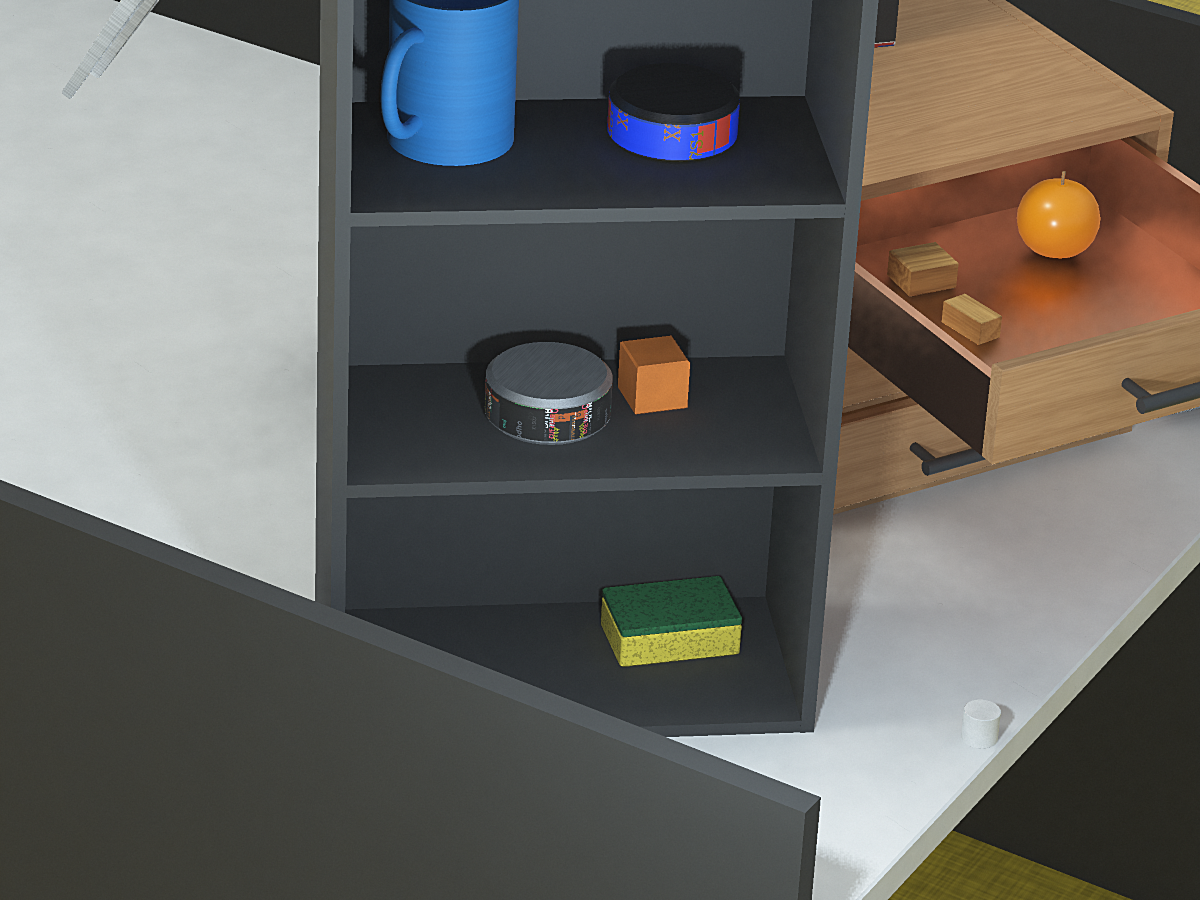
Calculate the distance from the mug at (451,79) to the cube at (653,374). I'd say 0.27m.
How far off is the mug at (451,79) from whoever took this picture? Roughly 2.52m from the viewpoint.
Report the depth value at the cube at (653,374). Looks like 2.68m.
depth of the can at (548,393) Maybe 2.64m.
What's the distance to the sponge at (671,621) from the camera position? The sponge at (671,621) sits about 2.78m away.
